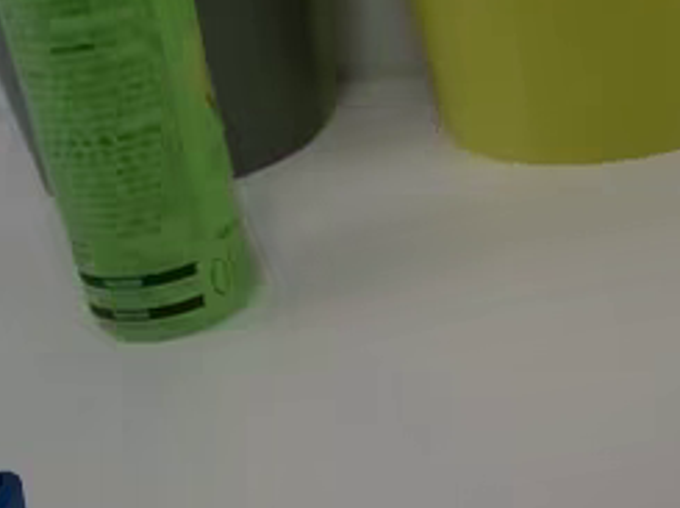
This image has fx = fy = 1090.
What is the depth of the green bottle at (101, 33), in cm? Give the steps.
True size ≈ 6.2 cm
Edge pixels: (11, 57), (194, 9)
Size in pixels = sqrt((194 - 11)^2 + (57 - 9)^2) = 189 px
Depth = focal length * true size / size in pixels = 1090 * 6.2 / 189 = 35.8 cm
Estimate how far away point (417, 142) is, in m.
0.55
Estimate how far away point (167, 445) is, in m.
0.33
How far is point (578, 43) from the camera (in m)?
0.47
